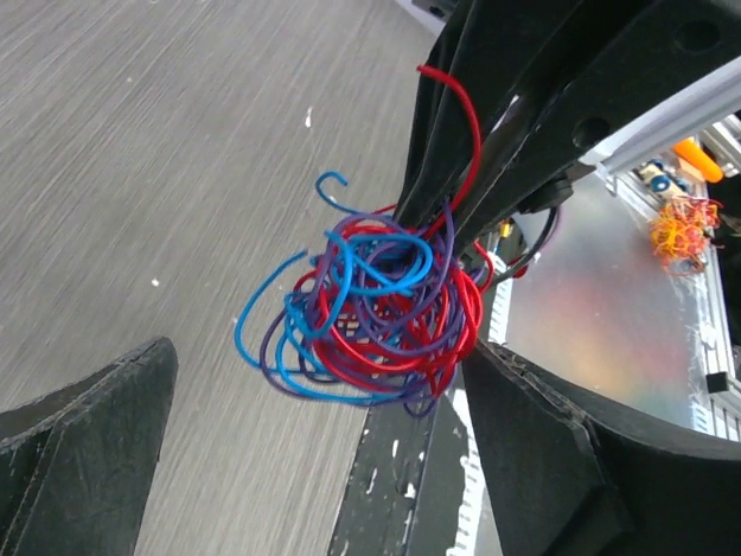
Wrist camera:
- L/R of the ball seen at <368, 313> w.r.t. gripper: right
